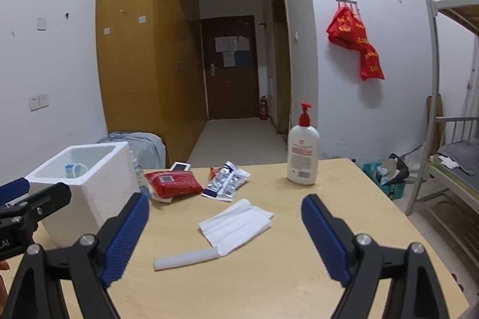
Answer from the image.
Which direction, left or right, would the red packet near (173,183) need to go to end up on the other side of the white pump bottle near (303,154) as seen by the camera?
Right.
Suppose an object were set at the exact midpoint of the white pump bottle near (303,154) and the silver-blue pouch. Would it show up right of the white pump bottle near (303,154) in the image?
No.
